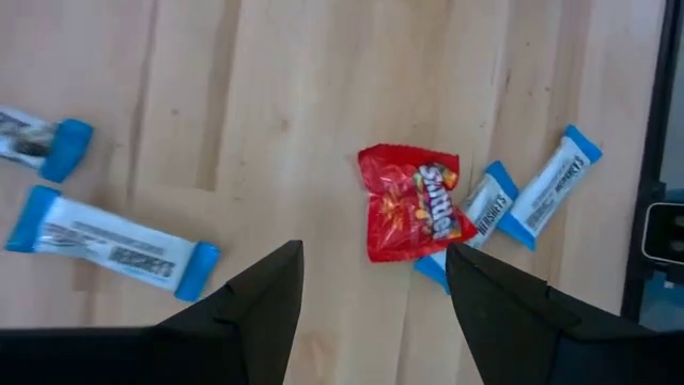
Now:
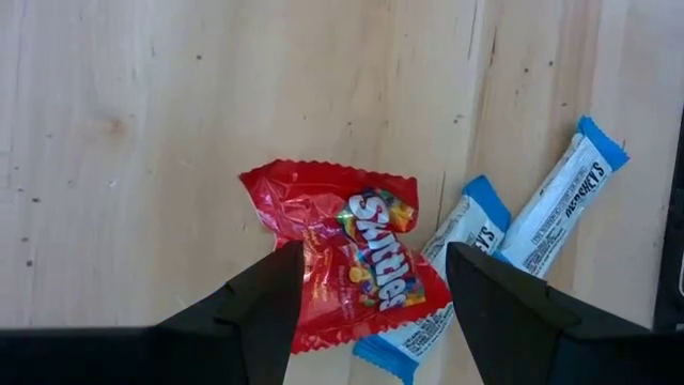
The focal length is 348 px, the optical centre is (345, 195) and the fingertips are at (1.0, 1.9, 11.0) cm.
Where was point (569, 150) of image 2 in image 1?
[558, 147]
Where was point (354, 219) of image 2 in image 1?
[422, 178]
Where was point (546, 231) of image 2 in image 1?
[542, 200]
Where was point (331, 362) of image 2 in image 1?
[400, 272]
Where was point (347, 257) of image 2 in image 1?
[415, 203]
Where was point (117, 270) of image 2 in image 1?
[281, 206]
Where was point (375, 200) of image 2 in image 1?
[434, 168]
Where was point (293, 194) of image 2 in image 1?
[387, 164]
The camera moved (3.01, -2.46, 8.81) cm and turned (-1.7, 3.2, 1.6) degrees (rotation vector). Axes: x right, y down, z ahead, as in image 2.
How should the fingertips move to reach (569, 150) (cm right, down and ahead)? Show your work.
Match in image 1: (558, 147)
Lens distortion: small
With the camera's turn undone = (558, 147) rotated by (1.7, -3.2, -1.6) degrees = (532, 133)
Disparity in x = 532 − 569 = -37 px
Pixels from centre = 532 − 345 = 187 px
Depth = (focal length × move right − pixels from centre × move ahead) ÷ disparity = (348 × 3.01 − 187 × 8.81) ÷ (-37) = (1047.48 − 1647.47) ÷ (-37) = -599.99 ÷ (-37) = 16.2 cm
Right of the camera ≈ 10.6 cm
Down from the camera ≈ -2.1 cm
From the fingertips = (right, down, depth) − fingertips = (10.6, -2.1, 16.2) − (1.0, 1.9, 11.0) = (9.6, -4.0, 5.2) cm
Between the fingers? no
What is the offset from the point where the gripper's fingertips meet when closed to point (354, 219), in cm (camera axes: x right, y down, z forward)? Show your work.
Match in image 1: (422, 178)
Lens distortion: small
With the camera's turn undone = (422, 178) rotated by (1.7, -3.2, -1.6) degrees = (401, 166)
Disparity in y = 166 − 219 = -53 px
Pixels from centre = 166 − 195 = -29 px
Depth = (focal length × move down − pixels from centre × move ahead) ÷ disparity = (348 × (-2.46) − (-29) × 8.81) ÷ (-53) = (-856.08 − (-255.49)) ÷ (-53) = -600.59 ÷ (-53) = 11.3 cm
Right of the camera = (x − centre x) × depth ÷ focal length = (354 − 345) × 11.3 ÷ 348 = 0.3 cm
Down from the camera = (y − centre y) × depth ÷ focal length = (219 − 195) × 11.3 ÷ 348 = 0.8 cm
From the fingertips = (right, down, depth) − fingertips = (0.3, 0.8, 11.3) − (1.0, 1.9, 11.0) = (-0.7, -1.1, 0.3) cm
Between the fingers? maybe
